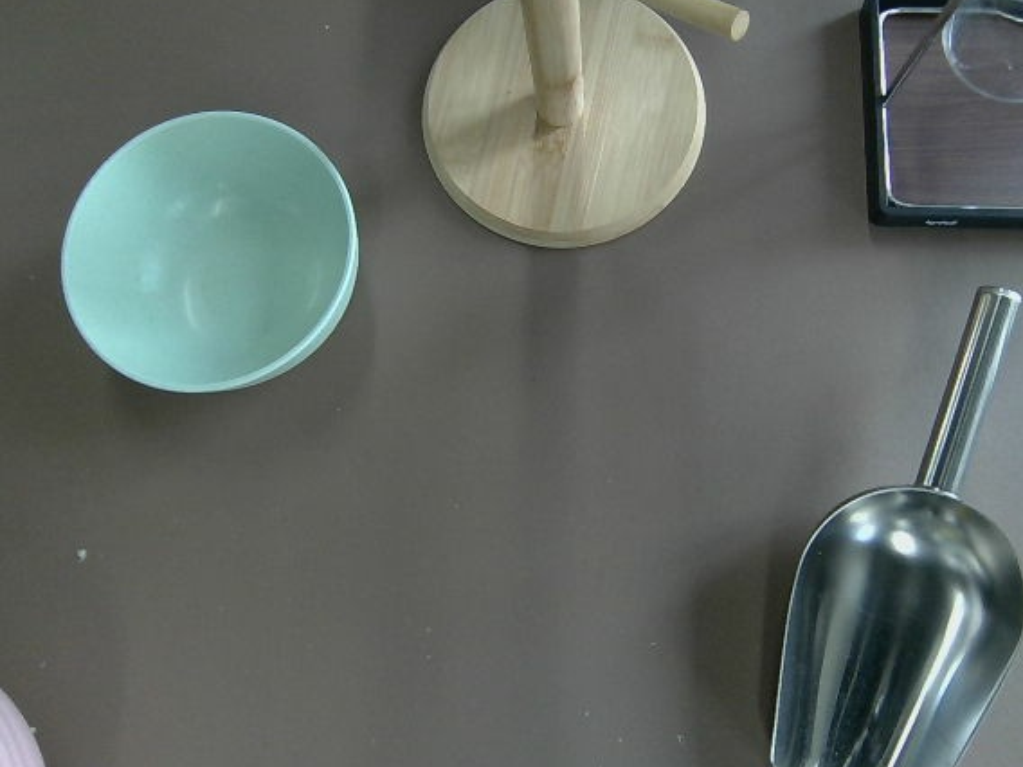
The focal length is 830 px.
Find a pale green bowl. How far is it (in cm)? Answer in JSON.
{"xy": [209, 254], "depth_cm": 42.3}
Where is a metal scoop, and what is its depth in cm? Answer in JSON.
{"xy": [906, 609], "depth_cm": 36.8}
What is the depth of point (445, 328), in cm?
42.5
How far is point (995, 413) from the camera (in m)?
0.409
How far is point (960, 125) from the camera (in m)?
0.438
